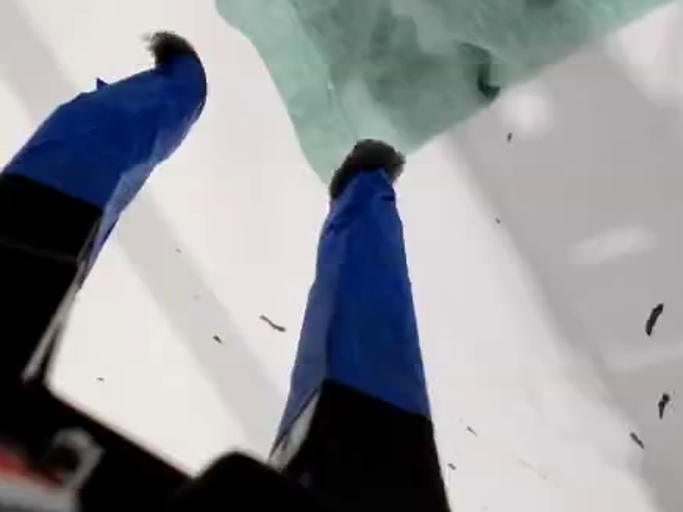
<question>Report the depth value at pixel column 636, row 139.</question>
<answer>Around 7.6 in.</answer>
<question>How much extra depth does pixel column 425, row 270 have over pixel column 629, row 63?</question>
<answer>Looks like 2.6 in.</answer>
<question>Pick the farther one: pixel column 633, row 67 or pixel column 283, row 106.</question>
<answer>Pixel column 283, row 106, by depth.</answer>
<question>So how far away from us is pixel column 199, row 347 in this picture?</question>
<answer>About 13.0 in.</answer>
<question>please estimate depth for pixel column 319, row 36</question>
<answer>Somewhere near 8.5 in.</answer>
